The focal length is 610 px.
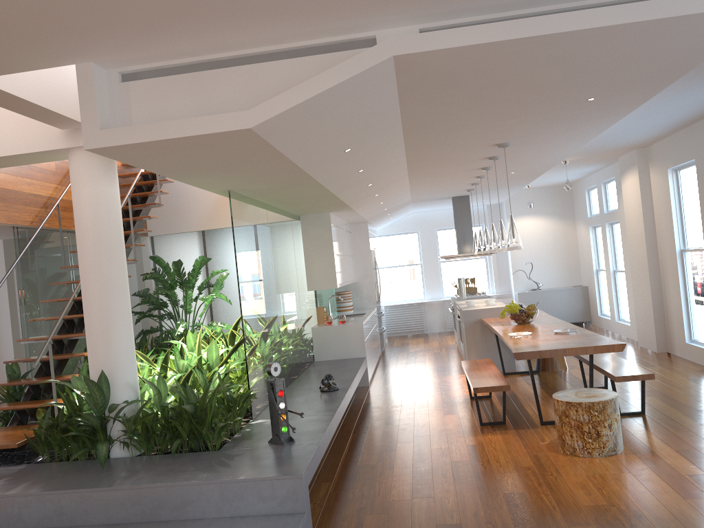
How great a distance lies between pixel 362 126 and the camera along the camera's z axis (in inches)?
156

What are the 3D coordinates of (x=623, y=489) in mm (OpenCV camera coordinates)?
(1675, 1387, 3756)

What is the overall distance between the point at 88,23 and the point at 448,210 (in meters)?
10.6

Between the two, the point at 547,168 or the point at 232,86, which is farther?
the point at 547,168

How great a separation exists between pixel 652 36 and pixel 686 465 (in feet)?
9.05

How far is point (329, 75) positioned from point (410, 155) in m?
2.83

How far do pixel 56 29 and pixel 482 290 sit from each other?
10966 millimetres

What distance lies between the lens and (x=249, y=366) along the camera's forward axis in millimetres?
5035

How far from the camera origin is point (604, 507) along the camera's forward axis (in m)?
3.52

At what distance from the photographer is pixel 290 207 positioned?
6780mm

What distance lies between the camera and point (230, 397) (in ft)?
16.0

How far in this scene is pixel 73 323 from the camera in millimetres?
5915

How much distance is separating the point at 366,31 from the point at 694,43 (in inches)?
68.8

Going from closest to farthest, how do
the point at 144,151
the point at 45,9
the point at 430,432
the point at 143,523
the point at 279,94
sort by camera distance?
the point at 45,9, the point at 279,94, the point at 144,151, the point at 143,523, the point at 430,432

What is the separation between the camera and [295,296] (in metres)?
7.18

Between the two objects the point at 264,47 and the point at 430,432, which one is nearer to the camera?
the point at 264,47

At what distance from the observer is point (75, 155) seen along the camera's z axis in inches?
170

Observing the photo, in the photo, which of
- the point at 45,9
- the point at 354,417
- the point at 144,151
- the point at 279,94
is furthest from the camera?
the point at 354,417

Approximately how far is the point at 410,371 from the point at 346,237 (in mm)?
2318

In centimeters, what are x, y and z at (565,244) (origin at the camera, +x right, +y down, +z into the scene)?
(419, -38, 1195)

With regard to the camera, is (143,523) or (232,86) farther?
(143,523)

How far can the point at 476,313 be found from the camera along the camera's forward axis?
25.9ft

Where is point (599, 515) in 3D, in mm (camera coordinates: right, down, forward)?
(1388, 1415, 3423)
